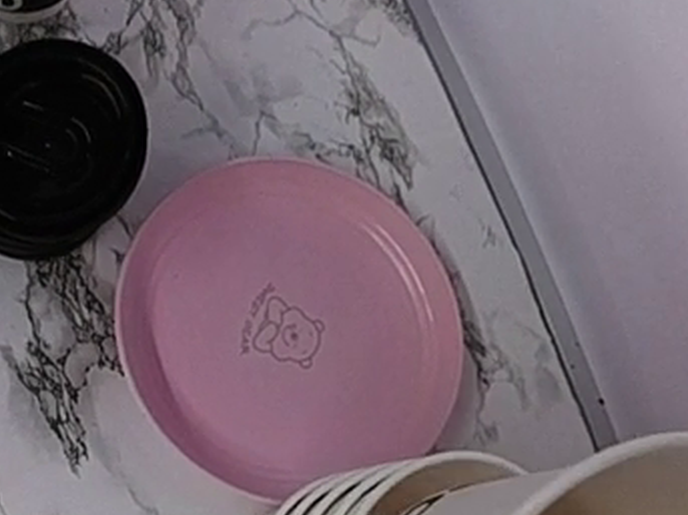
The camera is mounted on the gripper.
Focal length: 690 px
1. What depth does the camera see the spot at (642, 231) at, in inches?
16.7 inches.
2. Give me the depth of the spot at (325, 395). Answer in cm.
38.0 centimetres.
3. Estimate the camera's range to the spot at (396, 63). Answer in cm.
51.0 centimetres.
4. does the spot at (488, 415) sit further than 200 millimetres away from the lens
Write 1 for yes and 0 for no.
1
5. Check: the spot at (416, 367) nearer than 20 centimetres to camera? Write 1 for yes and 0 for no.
0
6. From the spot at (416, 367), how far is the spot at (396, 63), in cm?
23.9 centimetres.
